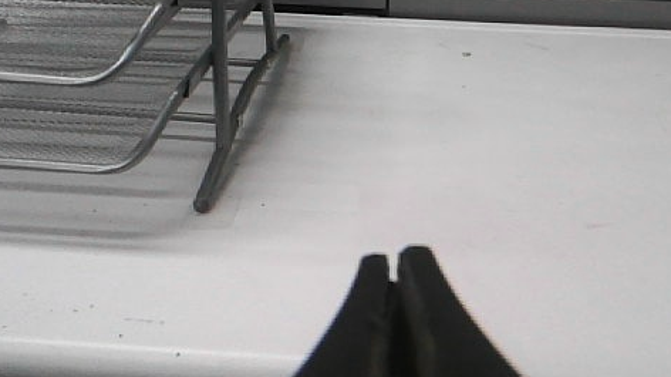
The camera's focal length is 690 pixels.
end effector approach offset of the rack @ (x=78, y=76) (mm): 246
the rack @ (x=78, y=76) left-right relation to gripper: left
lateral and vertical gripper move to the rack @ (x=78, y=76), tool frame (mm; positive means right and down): [-161, 37]
